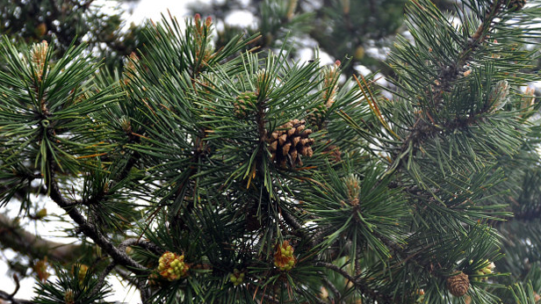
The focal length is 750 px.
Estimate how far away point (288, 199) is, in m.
0.700
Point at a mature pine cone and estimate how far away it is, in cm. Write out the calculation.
Pixel: (291, 143)
Opposite edges: (275, 162), (305, 125)
Apparent size = √((305 − 275)² + (162 − 125)²) = 48 px
Real size ≈ 4.0 cm
Distance = focal length × real size ÷ apparent size = 750 × 4.0 ÷ 48 = 62.5 cm
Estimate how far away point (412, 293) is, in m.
0.728
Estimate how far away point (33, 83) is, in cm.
62.4
